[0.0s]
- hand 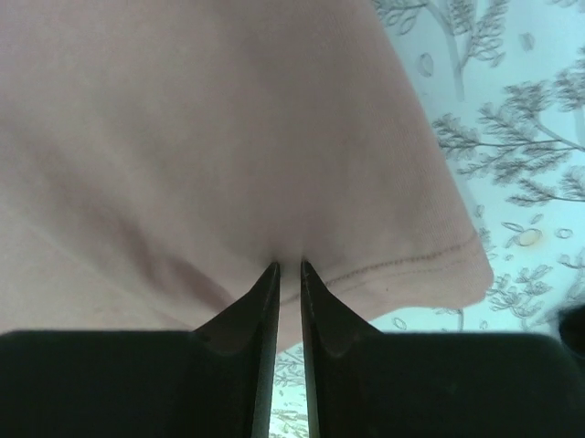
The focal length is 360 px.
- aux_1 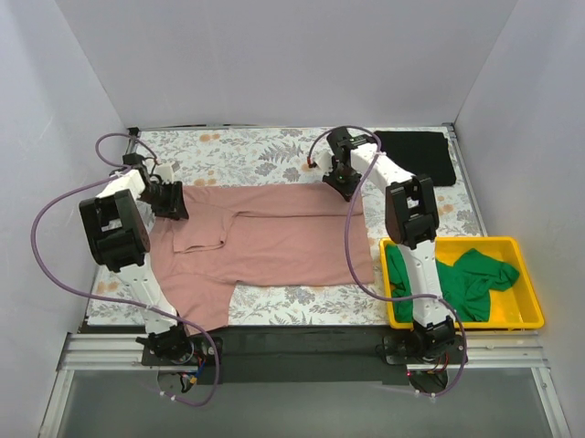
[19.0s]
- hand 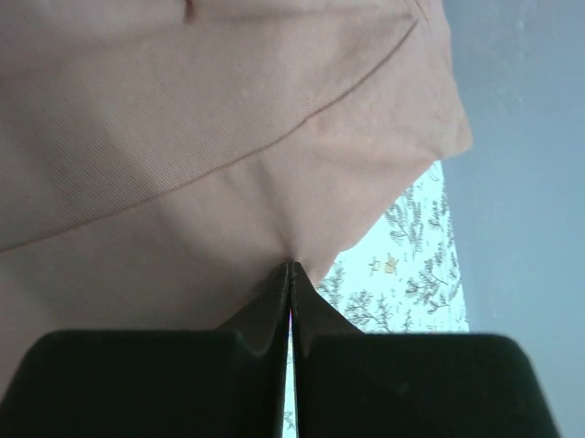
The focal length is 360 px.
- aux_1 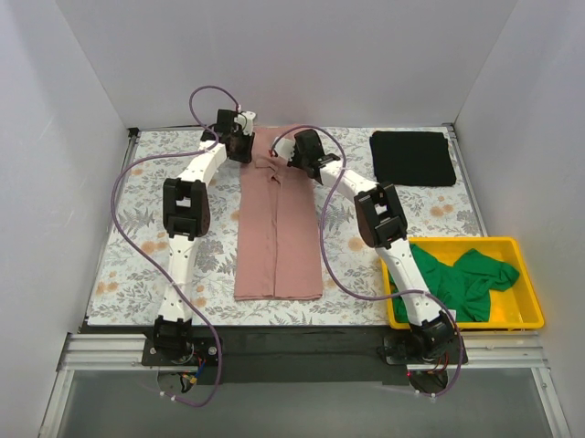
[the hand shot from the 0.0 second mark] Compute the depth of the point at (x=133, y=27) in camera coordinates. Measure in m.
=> 0.090
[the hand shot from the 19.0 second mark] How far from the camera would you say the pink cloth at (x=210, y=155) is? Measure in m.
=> 0.117
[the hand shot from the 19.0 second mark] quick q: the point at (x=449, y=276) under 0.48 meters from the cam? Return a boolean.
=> True
